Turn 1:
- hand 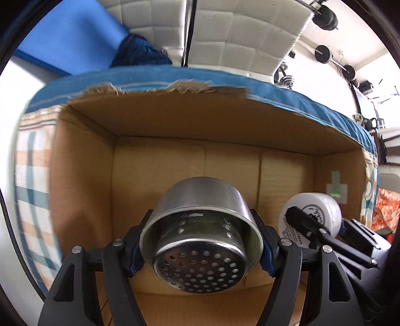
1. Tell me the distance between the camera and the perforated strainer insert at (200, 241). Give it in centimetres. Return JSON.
{"answer_cm": 6.1}
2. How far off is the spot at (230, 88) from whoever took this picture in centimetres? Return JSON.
{"answer_cm": 8.7}
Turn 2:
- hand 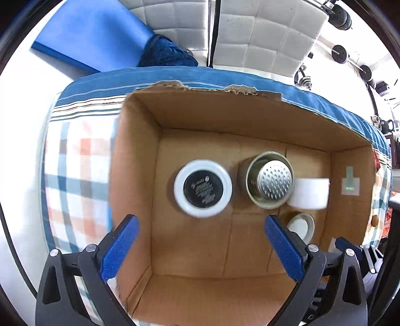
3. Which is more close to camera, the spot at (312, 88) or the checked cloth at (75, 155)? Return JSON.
{"answer": "checked cloth at (75, 155)"}
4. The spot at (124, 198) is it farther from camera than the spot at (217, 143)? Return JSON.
{"answer": false}
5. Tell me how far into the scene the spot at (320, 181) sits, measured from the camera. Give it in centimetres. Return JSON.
{"answer_cm": 15.4}
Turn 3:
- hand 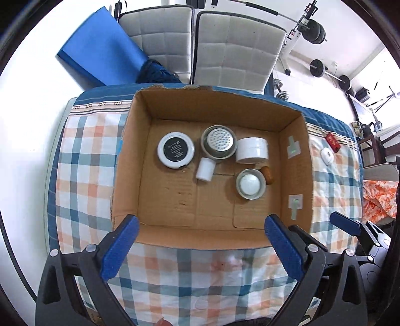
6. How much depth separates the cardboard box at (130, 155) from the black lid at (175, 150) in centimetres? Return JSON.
{"answer_cm": 5.1}
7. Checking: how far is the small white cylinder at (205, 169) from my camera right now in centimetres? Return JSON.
{"answer_cm": 30.4}
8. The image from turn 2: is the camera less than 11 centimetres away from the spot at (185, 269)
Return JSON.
{"answer": false}
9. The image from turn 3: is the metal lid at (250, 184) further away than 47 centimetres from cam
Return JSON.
{"answer": false}
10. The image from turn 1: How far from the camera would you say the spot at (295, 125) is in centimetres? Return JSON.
{"answer_cm": 12.2}
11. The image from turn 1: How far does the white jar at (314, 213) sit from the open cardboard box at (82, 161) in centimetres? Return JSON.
{"answer_cm": 23.7}
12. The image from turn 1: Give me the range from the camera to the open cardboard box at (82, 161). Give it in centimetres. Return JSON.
{"answer_cm": 12.0}
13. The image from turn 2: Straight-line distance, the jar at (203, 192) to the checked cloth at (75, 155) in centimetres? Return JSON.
{"answer_cm": 24.3}
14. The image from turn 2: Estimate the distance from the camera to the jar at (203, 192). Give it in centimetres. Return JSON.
{"answer_cm": 19.0}
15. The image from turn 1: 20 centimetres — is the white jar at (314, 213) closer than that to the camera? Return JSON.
{"answer": true}
